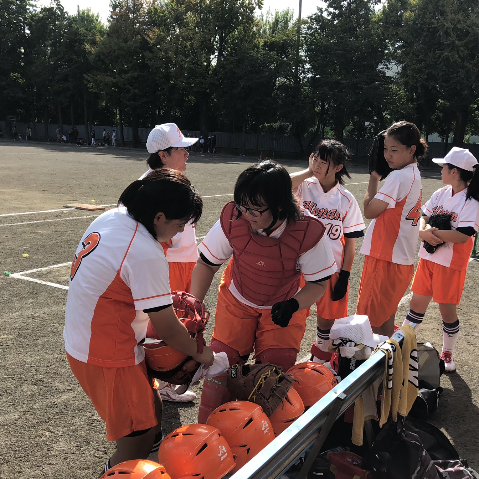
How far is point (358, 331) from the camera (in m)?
3.252
